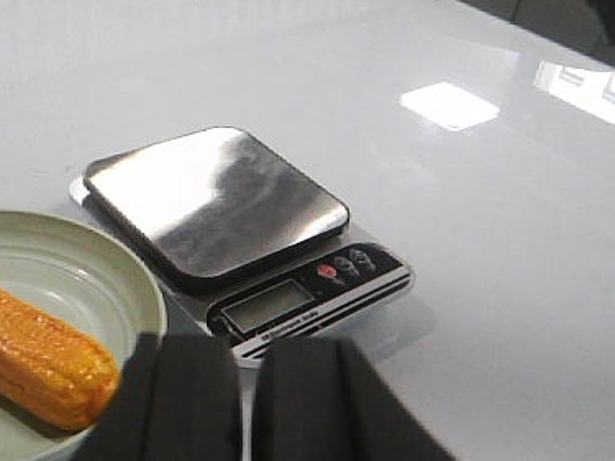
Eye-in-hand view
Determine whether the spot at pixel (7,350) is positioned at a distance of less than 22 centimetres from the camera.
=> No
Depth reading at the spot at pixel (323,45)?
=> About 85.0 centimetres
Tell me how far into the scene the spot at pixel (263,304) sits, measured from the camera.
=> About 46.4 centimetres
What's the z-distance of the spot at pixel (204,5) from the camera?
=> About 89.4 centimetres
